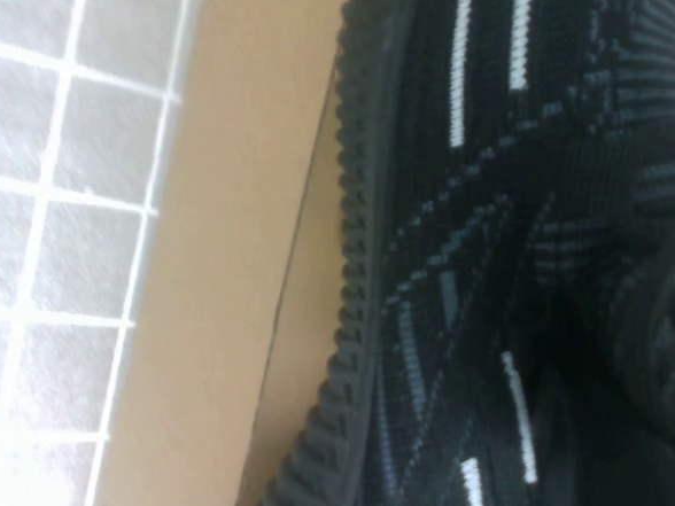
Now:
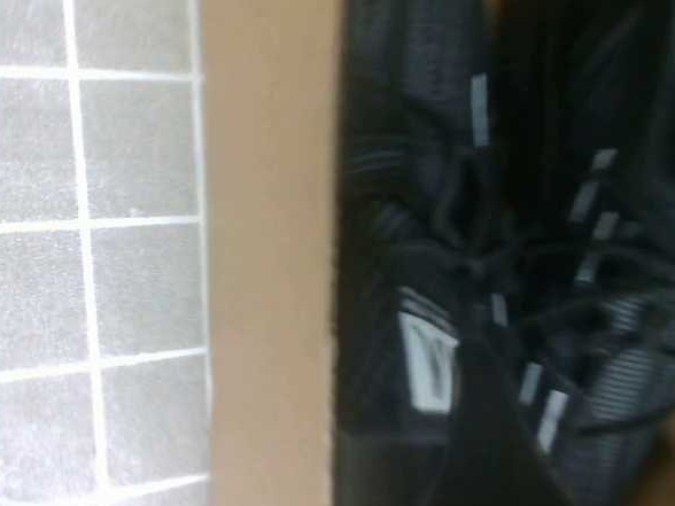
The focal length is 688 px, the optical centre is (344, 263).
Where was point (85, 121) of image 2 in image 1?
[67, 106]
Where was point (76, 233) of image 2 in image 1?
[32, 197]
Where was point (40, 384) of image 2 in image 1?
out of view
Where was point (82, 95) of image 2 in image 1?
[70, 86]
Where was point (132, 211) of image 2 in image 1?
[86, 190]
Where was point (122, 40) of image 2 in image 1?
[114, 50]
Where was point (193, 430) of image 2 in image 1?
[91, 392]
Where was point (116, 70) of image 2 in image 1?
[103, 72]
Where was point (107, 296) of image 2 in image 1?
[46, 257]
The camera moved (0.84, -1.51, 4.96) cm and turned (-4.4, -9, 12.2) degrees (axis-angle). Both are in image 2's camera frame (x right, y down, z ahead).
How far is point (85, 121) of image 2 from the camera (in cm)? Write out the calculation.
Same point in image 1: (67, 106)
Lens distortion: small
Corrected for the turn = (67, 106) rotated by (4.4, 9, -12.2) degrees = (151, 109)
Parallax in x = 151 - 85 = 66 px
Pixels from centre = 151 - 344 = -193 px
Depth = (focal length * move right - pixels from centre * move ahead) / parallax = (688 * 0.84 - (-193) * 4.96) / 66 = (577.92 - (-957.28)) / 66 = 1535.2 / 66 = 23.3 cm
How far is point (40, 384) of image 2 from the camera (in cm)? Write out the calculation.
Same point in image 1: out of view, so can't triangulate
Estimated depth ≈ 23.3 cm
